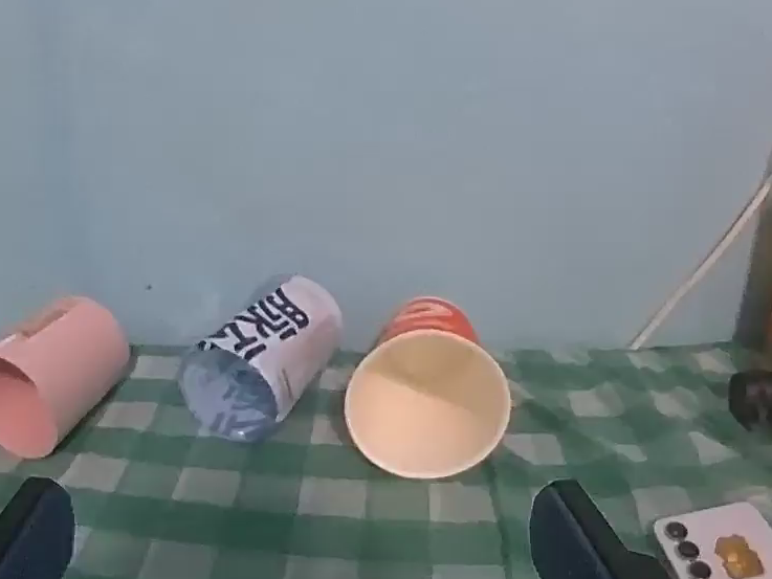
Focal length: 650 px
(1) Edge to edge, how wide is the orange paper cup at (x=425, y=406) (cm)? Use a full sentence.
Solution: Width-wise, the orange paper cup at (x=425, y=406) comes in at 8.8 cm.
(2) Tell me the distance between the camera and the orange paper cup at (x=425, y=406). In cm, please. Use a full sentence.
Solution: The camera sees the orange paper cup at (x=425, y=406) at a depth of 38.5 cm.
